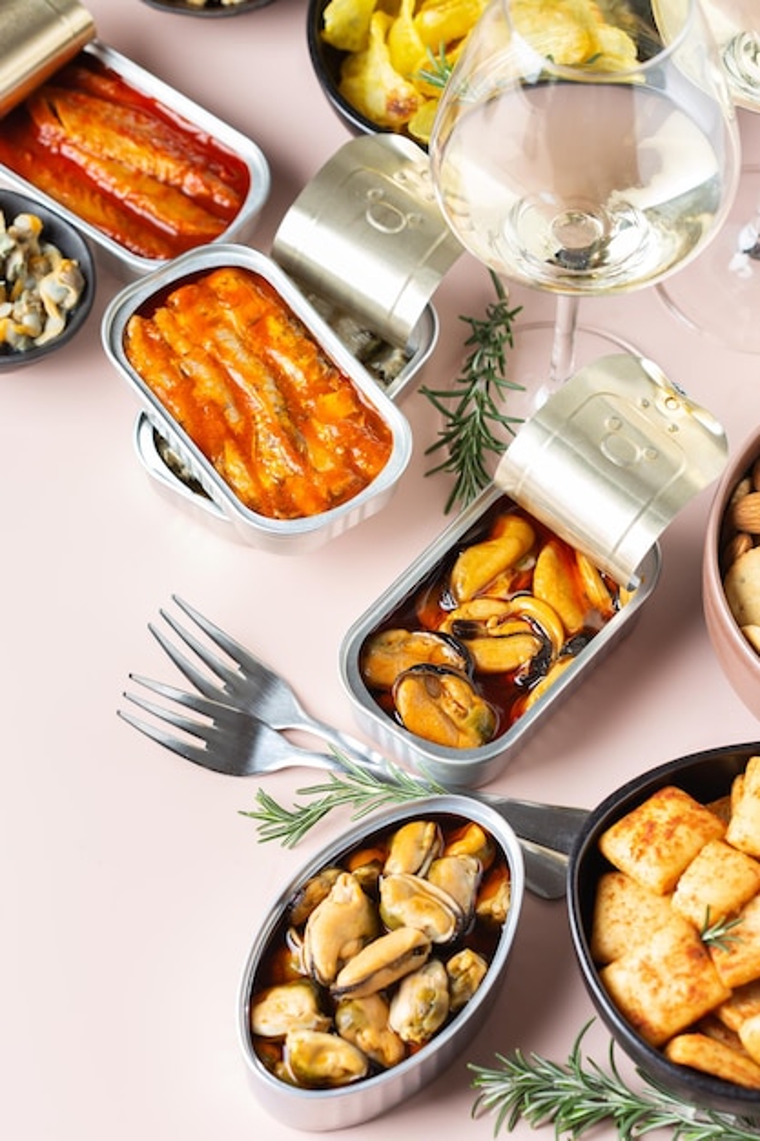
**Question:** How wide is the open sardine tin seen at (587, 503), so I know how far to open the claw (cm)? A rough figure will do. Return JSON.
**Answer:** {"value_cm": 6}

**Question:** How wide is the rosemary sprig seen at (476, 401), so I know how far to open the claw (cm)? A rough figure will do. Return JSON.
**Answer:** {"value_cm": 4}

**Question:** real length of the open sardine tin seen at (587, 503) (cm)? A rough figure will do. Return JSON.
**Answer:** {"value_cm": 15}

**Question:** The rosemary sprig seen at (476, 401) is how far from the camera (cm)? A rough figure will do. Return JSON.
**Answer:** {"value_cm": 85}

